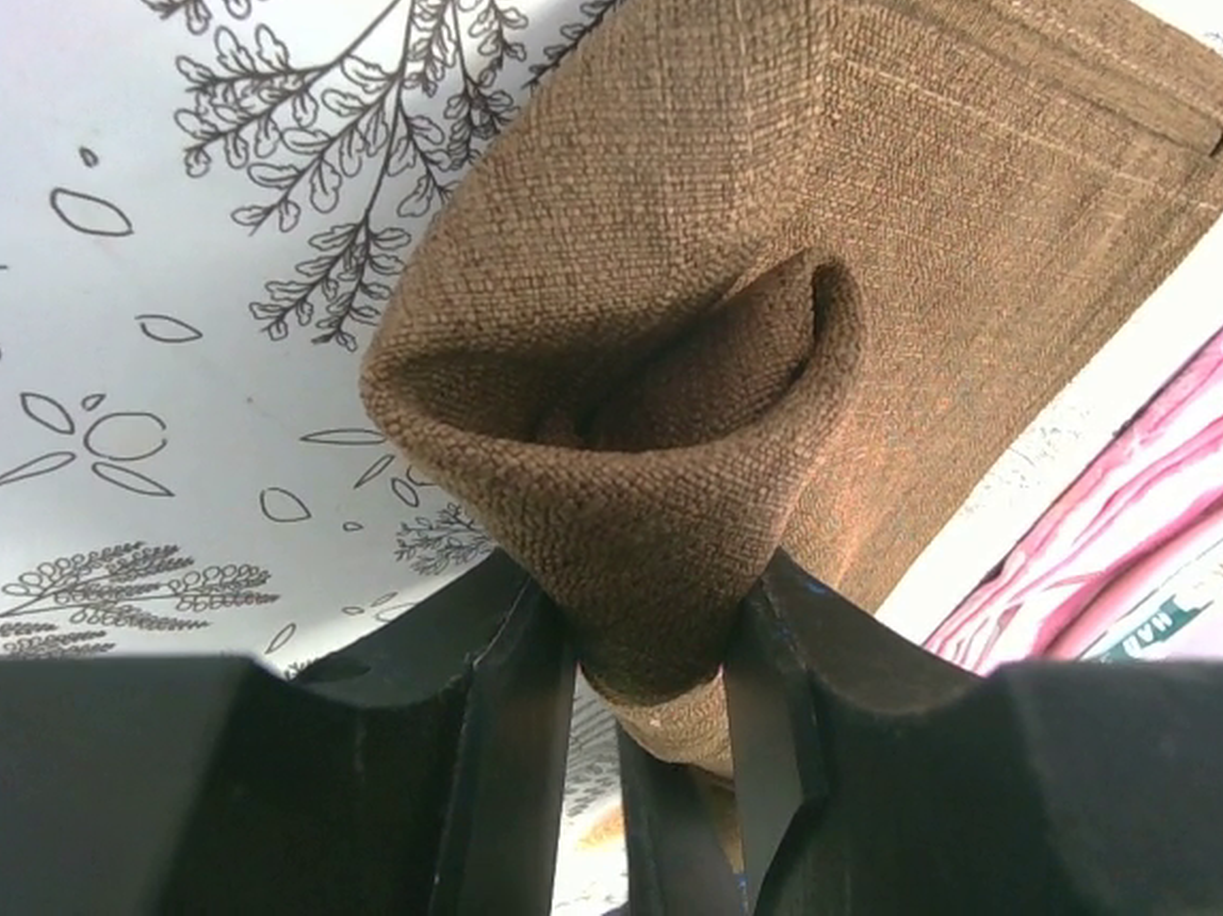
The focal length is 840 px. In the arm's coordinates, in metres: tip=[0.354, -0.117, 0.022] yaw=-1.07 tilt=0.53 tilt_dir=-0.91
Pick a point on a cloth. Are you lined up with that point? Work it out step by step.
Cloth: at (853, 186)
Going straight down, the gripper lands at: (626, 484)
Offset right in the image: about 0.041 m
Offset up in the image: about 0.052 m
Image right, in the arm's axes = (cos(yaw), sin(yaw)) = (cos(-1.07), sin(-1.07)) = (0.480, -0.877)
Image up, in the arm's axes = (-sin(yaw), cos(yaw)) = (0.877, 0.480)
Move = offset right * image right + offset up * image up = 0.041 * (0.480, -0.877) + 0.052 * (0.877, 0.480) = (0.065, -0.011) m
Goal = tip + move = (0.354, -0.117) + (0.065, -0.011) = (0.419, -0.128) m
Length of the move = sqrt(0.065^2 + (-0.011)^2) = 0.066 m
Lined up (within 0.02 m)? 0.066 >= 0.02, so no
